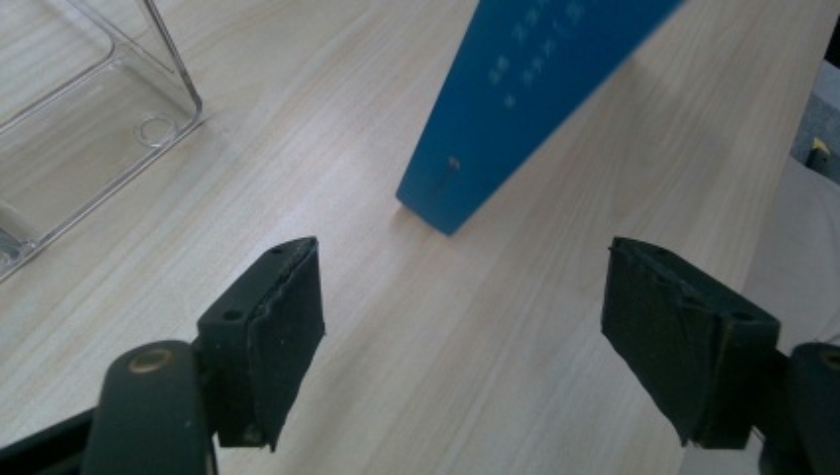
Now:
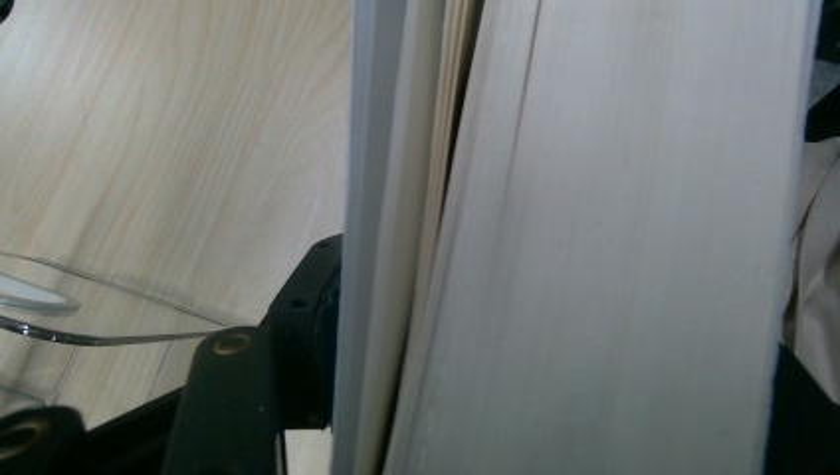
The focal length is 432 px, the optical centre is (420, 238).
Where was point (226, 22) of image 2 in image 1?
out of view
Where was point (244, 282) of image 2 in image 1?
[227, 59]
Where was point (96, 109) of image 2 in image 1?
out of view
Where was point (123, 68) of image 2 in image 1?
out of view
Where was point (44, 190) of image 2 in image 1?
out of view
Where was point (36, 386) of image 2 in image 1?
out of view
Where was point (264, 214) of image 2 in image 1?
[291, 0]
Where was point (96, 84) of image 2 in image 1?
out of view
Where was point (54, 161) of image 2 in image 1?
out of view
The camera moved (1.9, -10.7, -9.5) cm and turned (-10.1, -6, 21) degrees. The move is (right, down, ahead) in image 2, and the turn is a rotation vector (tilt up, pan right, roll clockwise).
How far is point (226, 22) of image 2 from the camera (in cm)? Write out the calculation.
Same point in image 1: out of view, so can't triangulate
Estimated depth: about 31.5 cm
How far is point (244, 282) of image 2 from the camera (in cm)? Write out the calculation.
Same point in image 1: (227, 59)
Lens distortion: small
Corrected for the turn = (227, 59) rotated by (10.1, 6, -21) degrees = (200, 54)
Parallax in y = 54 - 282 = -228 px
Pixels from centre = 54 - 238 = -184 px
Depth = (focal length * move down - pixels from centre * move ahead) / parallax = (432 * (-10.7) - (-184) * (-9.5)) / (-228) = (-4622.4 - 1748) / (-228) = -6370.4 / (-228) = 27.9 cm
